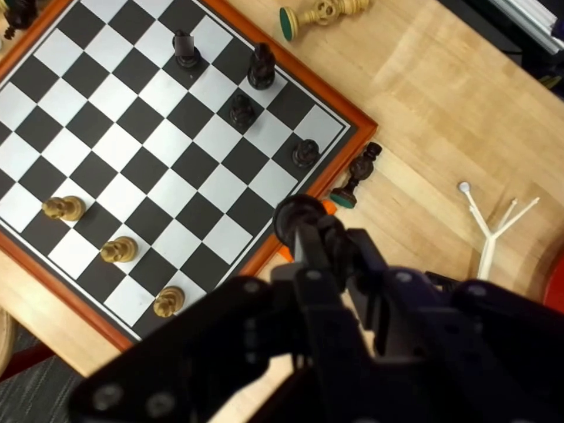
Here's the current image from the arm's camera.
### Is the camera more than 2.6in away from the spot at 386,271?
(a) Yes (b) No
(a) Yes

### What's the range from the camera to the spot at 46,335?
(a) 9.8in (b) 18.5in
(b) 18.5in

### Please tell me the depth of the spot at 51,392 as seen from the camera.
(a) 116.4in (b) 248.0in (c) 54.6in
(c) 54.6in

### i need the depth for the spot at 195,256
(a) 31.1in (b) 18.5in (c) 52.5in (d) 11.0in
(b) 18.5in

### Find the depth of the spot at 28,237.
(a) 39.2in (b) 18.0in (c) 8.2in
(b) 18.0in

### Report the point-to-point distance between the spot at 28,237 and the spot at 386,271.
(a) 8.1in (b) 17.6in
(b) 17.6in

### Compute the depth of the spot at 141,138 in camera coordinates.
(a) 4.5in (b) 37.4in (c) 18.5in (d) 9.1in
(c) 18.5in

